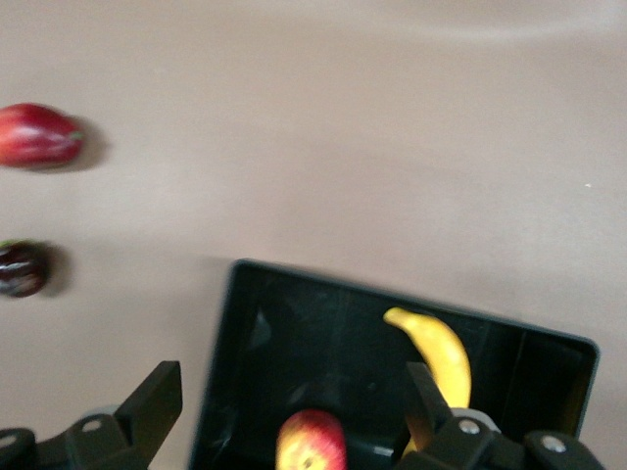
| measured depth of the box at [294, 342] | 0.42 metres |
| claw alignment to the red-and-yellow apple | Right by 0.01 metres / down by 0.15 metres |
| the banana left/right of gripper | Right |
| the red-and-yellow apple camera range | 0.36 metres |
| end effector to the banana axial | 0.21 metres |
